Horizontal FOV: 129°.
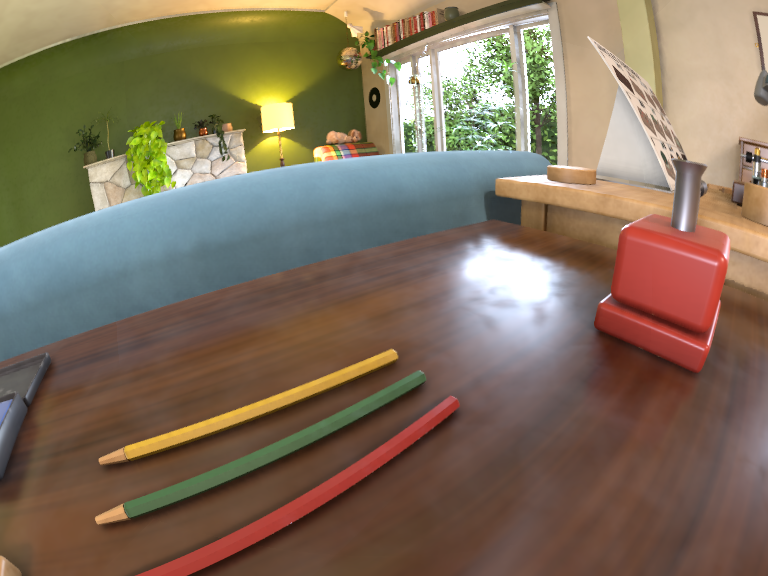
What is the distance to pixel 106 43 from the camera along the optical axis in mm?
2193

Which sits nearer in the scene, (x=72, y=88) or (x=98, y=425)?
(x=98, y=425)

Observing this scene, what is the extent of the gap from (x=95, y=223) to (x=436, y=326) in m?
0.364

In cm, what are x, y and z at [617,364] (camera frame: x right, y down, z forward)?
(13.0, 4.3, 15.7)

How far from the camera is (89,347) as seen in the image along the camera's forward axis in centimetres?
20.9

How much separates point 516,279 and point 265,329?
20.5 cm

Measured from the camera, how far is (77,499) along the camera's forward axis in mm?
87

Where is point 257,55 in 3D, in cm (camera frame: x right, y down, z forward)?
(-156.1, -286.8, 333.8)

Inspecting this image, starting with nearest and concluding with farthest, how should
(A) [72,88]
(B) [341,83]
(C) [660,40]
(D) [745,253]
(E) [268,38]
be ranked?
(D) [745,253] < (C) [660,40] < (A) [72,88] < (E) [268,38] < (B) [341,83]

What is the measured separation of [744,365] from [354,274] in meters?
0.323

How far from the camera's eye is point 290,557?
8.4cm

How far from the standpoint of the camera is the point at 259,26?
314.1 cm

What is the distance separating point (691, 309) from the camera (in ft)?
0.439

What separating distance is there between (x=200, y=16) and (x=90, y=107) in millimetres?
1615

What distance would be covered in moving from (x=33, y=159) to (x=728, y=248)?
16.042ft

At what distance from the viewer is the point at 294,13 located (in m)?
3.150

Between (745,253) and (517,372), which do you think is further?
(745,253)

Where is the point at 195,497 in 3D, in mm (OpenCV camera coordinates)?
(-74, 82, 102)

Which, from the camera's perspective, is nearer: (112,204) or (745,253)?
(745,253)

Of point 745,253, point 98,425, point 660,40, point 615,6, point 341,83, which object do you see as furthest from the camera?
point 341,83

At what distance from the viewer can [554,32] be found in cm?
186.8

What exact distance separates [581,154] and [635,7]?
1203mm

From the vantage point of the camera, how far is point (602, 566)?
0.215 feet
